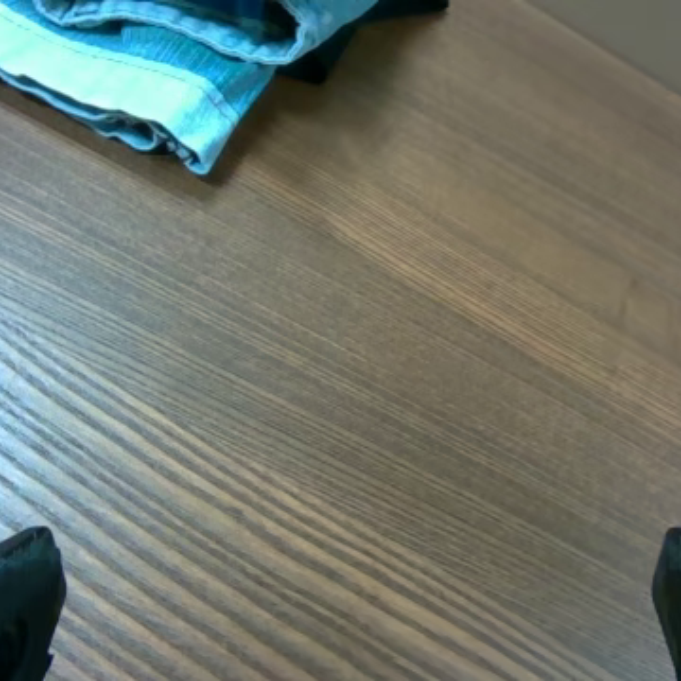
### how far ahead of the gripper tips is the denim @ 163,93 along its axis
8.1 in.

